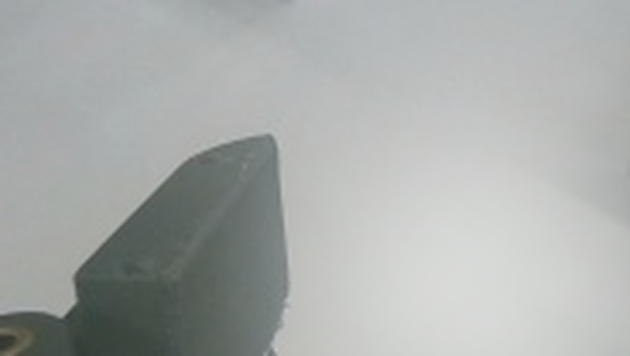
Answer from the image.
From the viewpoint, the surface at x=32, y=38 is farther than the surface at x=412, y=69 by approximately 5 cm.
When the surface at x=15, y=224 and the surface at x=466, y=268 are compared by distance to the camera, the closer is the surface at x=466, y=268.
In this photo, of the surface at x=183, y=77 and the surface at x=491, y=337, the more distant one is the surface at x=183, y=77.
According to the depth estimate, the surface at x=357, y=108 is 24 cm from the camera.
